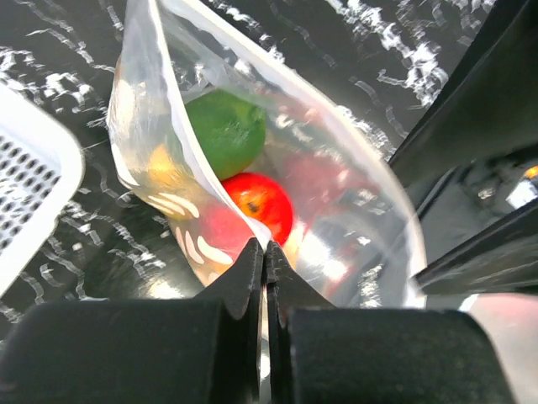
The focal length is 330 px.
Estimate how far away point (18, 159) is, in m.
0.33
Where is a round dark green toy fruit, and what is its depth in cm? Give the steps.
Location: (229, 125)
Endpoints: (215, 91), (249, 165)
Size in pixels = √((249 − 215)² + (165 − 91)²) = 81 px
Physical size ≈ 4.0 cm
Distance from the camera = focal length × physical size / size in pixels = 330 × 4.0 / 81 = 16.3 cm
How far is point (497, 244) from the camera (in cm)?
9.5
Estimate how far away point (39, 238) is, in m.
0.24
